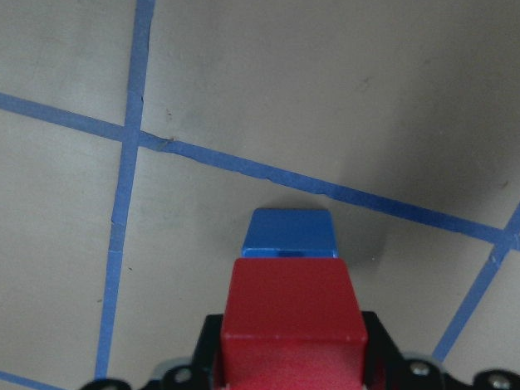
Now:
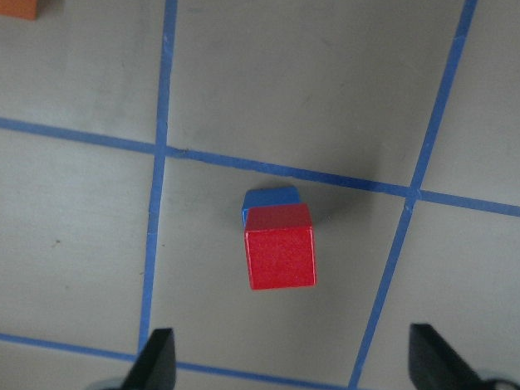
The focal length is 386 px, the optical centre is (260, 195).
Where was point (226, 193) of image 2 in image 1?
[224, 209]
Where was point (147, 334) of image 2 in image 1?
[106, 375]
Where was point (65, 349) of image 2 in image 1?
[2, 378]
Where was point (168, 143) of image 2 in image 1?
[143, 128]
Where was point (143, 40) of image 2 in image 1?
out of view
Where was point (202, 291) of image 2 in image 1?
[181, 334]
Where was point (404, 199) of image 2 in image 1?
[491, 246]
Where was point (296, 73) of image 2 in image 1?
[353, 34]
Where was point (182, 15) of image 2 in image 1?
out of view
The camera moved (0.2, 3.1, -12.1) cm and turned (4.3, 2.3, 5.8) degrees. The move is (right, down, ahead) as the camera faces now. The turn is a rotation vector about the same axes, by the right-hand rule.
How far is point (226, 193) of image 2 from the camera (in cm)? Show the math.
Same point in image 1: (224, 209)
Lens distortion: small
With the camera's turn undone = (224, 209) rotated by (-4.3, -2.3, -5.8) degrees = (211, 243)
Disparity in y = 243 - 193 = 50 px
Pixels from centre = 243 - 195 = 48 px
Depth = (focal length * move down - pixels from centre * move ahead) / disparity = (386 * 3.1 - 48 * (-12.1)) / 50 = (1196.6 - (-580.8)) / 50 = 1777.4 / 50 = 35.5 cm
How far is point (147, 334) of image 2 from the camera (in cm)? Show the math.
Same point in image 1: (106, 375)
Lens distortion: small
With the camera's turn undone = (106, 375) rotated by (-4.3, -2.3, -5.8) degrees = (103, 432)
Disparity in y = 432 - 334 = 98 px
Pixels from centre = 432 - 195 = 237 px
Depth = (focal length * move down - pixels from centre * move ahead) / disparity = (386 * 3.1 - 237 * (-12.1)) / 98 = (1196.6 - (-2867.7)) / 98 = 4064.3 / 98 = 41.5 cm
